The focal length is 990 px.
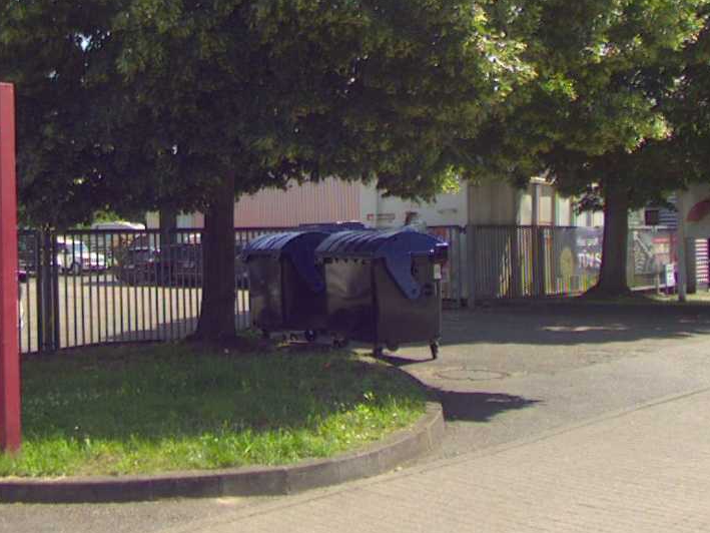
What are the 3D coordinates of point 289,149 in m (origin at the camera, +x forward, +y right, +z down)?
(7.40, -0.48, -0.83)

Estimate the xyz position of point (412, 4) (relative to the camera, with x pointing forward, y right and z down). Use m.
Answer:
(7.65, 0.40, -1.88)

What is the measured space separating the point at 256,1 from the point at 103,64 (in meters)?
1.61

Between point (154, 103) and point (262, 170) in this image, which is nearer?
point (154, 103)

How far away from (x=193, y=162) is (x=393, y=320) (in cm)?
372

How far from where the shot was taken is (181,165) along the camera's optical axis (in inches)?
337

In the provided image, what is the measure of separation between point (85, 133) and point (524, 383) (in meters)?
4.60

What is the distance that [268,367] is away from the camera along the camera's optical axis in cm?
900

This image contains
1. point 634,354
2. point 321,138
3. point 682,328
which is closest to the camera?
point 321,138

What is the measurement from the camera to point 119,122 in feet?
27.5

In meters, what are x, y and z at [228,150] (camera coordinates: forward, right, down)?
(8.54, -1.07, -0.95)

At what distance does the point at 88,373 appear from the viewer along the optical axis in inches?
332

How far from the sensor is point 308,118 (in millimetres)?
7720

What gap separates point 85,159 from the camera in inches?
345

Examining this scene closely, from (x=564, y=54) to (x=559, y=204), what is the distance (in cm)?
1459

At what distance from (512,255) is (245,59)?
13.5 m

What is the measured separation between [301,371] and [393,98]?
2.30 metres

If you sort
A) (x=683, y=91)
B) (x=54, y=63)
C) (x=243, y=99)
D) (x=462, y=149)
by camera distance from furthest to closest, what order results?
(x=683, y=91)
(x=54, y=63)
(x=462, y=149)
(x=243, y=99)

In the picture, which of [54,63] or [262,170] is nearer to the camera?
[54,63]

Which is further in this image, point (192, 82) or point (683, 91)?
point (683, 91)

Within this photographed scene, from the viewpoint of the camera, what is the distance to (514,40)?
9038 mm

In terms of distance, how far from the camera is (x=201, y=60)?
794cm

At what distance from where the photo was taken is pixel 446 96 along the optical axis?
7.73m
